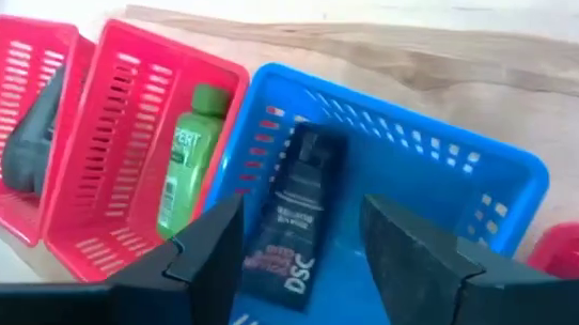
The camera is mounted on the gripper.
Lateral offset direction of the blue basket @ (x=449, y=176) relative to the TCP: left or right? Should be right.
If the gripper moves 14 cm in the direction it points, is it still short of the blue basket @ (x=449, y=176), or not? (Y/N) N
